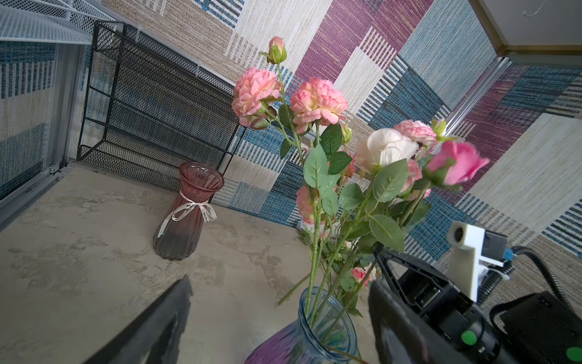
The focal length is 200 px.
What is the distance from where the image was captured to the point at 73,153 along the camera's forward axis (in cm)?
58.1

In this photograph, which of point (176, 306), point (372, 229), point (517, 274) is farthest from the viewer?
point (517, 274)

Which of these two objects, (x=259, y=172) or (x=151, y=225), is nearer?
(x=151, y=225)

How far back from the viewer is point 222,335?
422mm

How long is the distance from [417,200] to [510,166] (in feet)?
2.10

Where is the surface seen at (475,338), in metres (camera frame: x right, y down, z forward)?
(0.213, 0.165, 0.222)

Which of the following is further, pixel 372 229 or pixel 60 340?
pixel 60 340

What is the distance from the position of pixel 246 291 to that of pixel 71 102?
2.104 feet

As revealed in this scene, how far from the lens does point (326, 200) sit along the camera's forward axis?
1.004ft

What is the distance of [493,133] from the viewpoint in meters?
0.73

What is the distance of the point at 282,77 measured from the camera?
0.62 metres

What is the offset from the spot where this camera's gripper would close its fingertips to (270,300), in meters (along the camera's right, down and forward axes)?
(-0.024, 0.263, 0.456)

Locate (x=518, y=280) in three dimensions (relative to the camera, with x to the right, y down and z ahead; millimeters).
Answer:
(682, 278, 582)

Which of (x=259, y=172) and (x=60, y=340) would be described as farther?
(x=259, y=172)

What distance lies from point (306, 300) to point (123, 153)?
2.046 ft

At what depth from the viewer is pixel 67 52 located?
0.47 m

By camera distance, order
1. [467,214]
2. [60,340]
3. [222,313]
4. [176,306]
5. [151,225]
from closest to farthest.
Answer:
1. [176,306]
2. [60,340]
3. [222,313]
4. [151,225]
5. [467,214]

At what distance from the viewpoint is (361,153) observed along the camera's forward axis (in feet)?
0.99

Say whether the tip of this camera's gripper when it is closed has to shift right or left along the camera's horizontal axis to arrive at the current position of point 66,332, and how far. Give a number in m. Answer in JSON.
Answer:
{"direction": "left", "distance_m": 0.329}

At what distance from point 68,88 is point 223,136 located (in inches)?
15.25

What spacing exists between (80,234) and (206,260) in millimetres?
274

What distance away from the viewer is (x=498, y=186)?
2.217 feet

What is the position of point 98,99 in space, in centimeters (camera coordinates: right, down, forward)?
(-47.0, -18.6, 52.9)

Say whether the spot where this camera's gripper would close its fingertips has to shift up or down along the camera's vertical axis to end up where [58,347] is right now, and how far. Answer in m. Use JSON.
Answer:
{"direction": "down", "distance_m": 0.186}

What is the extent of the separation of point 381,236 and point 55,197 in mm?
687

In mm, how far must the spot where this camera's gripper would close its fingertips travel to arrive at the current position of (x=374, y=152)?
245

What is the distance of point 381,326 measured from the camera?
88 millimetres
